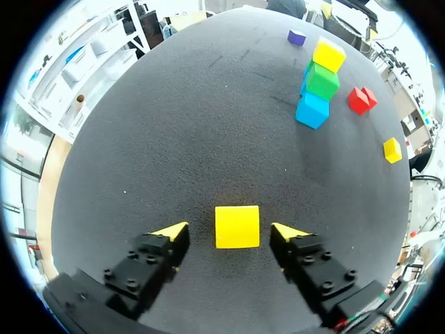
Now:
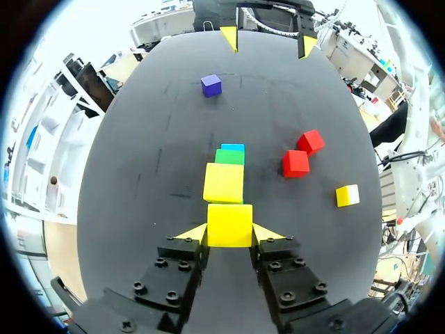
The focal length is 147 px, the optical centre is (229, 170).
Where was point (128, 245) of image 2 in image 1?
[171, 102]
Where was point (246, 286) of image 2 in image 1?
[314, 190]
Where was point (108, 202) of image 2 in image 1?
[169, 68]
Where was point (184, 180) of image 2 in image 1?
[270, 70]
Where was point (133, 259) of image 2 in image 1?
[169, 116]
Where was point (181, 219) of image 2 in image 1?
[259, 90]
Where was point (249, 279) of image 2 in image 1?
[320, 181]
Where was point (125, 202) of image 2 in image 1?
[194, 68]
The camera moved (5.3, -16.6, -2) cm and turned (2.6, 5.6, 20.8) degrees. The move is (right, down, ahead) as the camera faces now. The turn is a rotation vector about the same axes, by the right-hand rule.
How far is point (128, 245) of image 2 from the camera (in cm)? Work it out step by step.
Same point in image 1: (171, 102)
Lens distortion: too large to triangulate
Estimated depth ≈ 17.1 cm
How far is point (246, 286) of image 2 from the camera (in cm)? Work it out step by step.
Same point in image 1: (314, 190)
Lens distortion: too large to triangulate
Estimated depth ≈ 15.7 cm
